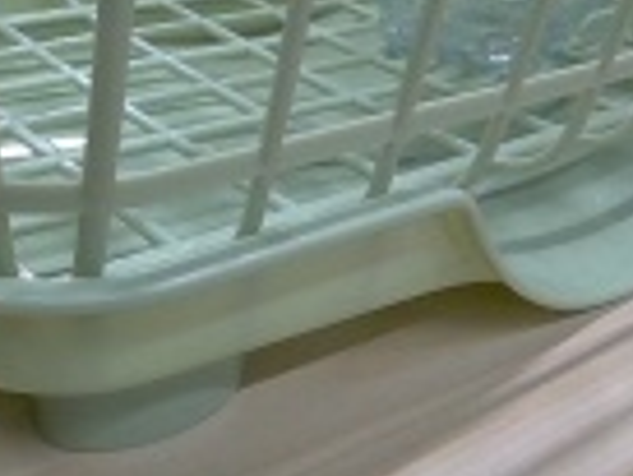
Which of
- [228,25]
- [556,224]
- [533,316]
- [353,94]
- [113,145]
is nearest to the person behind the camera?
[113,145]

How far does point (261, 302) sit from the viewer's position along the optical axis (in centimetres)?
18.5

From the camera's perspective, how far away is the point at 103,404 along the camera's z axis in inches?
7.42

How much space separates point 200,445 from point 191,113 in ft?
0.454

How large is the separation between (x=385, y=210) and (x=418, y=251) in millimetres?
20

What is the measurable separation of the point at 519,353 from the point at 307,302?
0.065 meters

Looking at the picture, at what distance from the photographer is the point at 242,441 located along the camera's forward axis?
0.648 feet

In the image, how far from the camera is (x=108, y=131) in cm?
14.4

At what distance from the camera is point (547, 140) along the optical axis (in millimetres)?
236

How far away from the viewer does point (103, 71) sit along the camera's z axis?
0.137 m

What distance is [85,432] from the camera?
0.190 meters

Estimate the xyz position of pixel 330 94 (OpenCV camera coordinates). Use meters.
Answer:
(0.004, -0.046, 0.325)

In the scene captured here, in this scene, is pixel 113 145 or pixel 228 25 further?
pixel 228 25

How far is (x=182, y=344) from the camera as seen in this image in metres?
0.179

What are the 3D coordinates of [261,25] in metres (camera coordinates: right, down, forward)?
(-0.022, -0.080, 0.380)

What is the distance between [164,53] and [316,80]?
54 mm

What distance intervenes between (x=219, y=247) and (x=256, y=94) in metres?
0.162

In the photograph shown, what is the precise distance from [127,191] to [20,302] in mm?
24

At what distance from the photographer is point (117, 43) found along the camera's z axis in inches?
5.29

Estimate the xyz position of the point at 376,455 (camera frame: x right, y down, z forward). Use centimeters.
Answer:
(1.1, 4.3, 19.8)

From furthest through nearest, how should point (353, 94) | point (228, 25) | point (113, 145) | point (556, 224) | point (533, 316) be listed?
point (228, 25)
point (353, 94)
point (556, 224)
point (533, 316)
point (113, 145)
